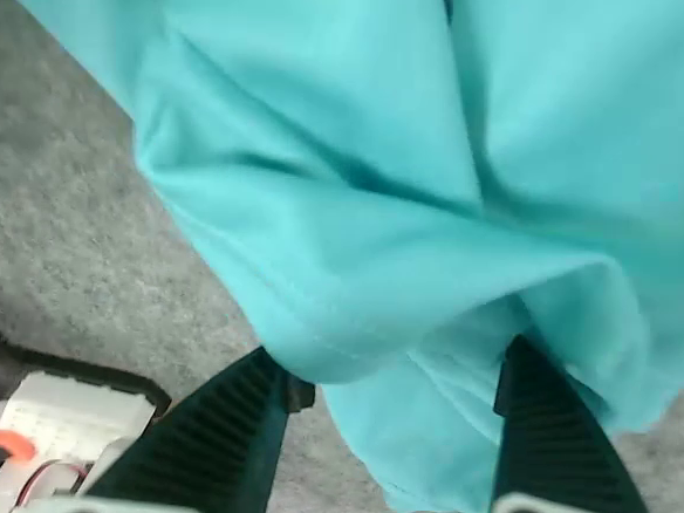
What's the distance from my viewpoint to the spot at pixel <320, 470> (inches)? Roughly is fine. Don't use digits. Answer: Nine inches
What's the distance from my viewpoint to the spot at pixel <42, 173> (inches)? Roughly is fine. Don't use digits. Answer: Six inches
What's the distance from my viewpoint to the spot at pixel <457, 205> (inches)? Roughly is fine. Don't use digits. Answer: Four inches
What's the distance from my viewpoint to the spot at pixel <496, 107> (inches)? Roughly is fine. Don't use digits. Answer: Four inches
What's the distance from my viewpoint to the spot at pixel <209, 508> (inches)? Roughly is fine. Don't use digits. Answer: Three inches
